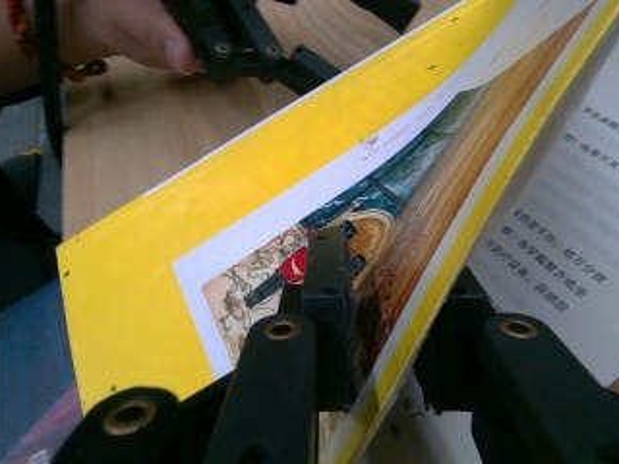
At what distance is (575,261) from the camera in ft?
0.560

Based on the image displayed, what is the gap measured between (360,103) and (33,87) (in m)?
0.273

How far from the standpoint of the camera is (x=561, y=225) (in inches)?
7.11

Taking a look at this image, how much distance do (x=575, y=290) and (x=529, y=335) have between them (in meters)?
0.123

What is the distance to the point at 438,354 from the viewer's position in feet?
0.254

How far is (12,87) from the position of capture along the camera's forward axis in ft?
1.023

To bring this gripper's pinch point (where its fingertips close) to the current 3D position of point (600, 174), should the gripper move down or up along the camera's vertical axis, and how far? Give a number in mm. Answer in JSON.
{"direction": "up", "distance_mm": 34}

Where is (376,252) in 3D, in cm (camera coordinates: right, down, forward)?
(1.9, 0.6, 11.6)

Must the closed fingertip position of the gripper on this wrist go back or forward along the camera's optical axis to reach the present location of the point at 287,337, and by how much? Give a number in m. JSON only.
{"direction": "back", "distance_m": 0.043}

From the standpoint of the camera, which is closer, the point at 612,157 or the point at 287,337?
the point at 287,337

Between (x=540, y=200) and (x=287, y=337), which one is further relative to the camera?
(x=540, y=200)

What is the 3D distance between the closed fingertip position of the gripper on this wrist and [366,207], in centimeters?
3.3

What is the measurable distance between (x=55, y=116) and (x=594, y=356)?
34.6cm

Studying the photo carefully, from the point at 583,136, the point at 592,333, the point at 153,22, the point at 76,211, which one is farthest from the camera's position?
the point at 76,211

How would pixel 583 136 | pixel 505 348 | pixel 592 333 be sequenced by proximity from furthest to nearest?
pixel 583 136
pixel 592 333
pixel 505 348

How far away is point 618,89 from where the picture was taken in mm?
210

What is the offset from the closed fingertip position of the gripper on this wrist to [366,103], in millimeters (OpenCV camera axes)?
(5, -58, 55)

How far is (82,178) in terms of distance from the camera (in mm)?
280

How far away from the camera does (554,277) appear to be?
0.170 m

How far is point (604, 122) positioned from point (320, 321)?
0.208 meters

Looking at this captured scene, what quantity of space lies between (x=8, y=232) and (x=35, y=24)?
304mm

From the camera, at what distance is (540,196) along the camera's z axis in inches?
7.51

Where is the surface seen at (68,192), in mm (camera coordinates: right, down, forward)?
(-151, -25, 277)

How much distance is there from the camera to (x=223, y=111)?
0.284m

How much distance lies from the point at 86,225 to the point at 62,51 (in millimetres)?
115

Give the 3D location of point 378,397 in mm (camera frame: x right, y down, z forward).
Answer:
(12, 30, 75)

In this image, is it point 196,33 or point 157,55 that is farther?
point 157,55
